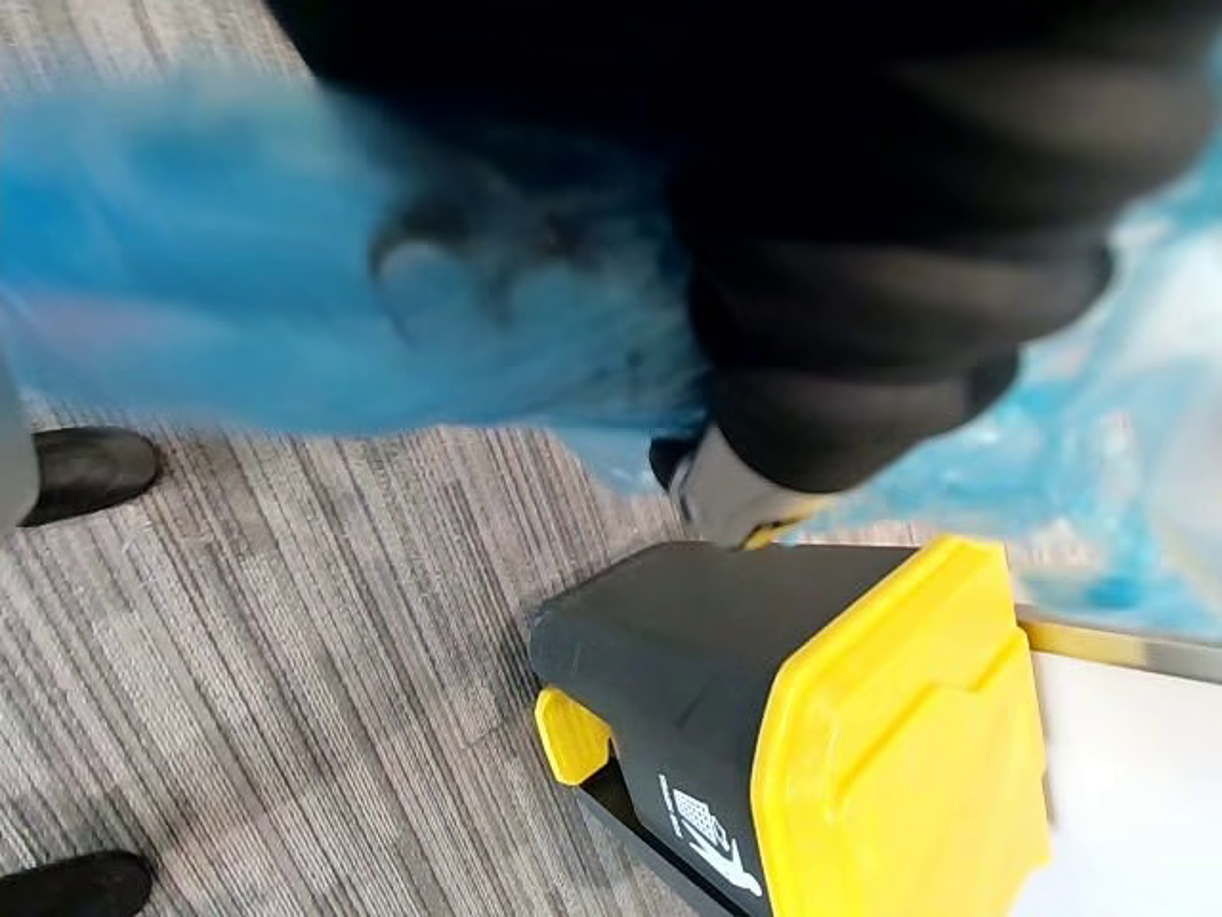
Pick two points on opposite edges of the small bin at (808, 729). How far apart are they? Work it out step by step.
Actual span ≈ 47.9 cm
Endpoints: (540, 734), (1038, 726)
Apparent span = √((1038 − 540)² + (734 − 726)²) = 498 px
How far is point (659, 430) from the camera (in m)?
0.104
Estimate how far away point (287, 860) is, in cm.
54.6
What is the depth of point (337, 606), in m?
0.569
